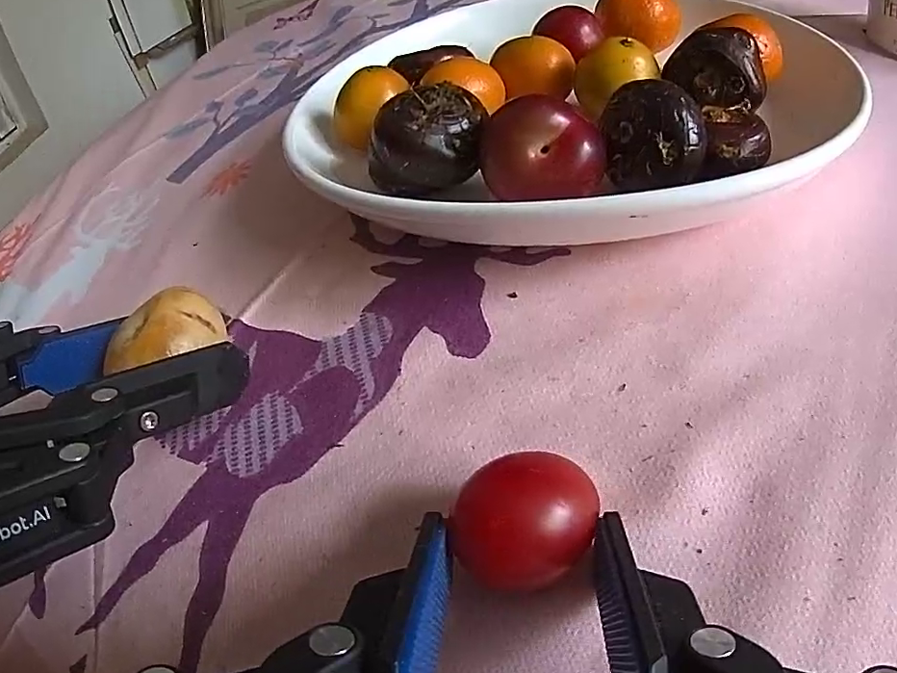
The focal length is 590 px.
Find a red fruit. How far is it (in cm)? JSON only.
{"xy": [539, 148], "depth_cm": 17.1}
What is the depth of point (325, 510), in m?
0.15
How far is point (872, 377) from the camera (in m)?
0.14
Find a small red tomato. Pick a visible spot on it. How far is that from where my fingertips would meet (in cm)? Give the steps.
Where the fingertips would meet: at (530, 544), depth ≈ 12.9 cm
Small red tomato: at (523, 517), depth ≈ 11.1 cm
Ahead = object depth − fingertip depth = 11.1 − 12.9 = -1.8 cm
Right of the fingertips ≈ -0.2 cm
Down from the fingertips ≈ -1.1 cm
Total distance = √(ahead² + right² + down²) = √((-1.8)² + (-0.2)² + (-1.1)²) = 2.1 cm
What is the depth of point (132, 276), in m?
0.24
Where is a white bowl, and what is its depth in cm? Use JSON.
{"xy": [817, 109], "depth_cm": 21.1}
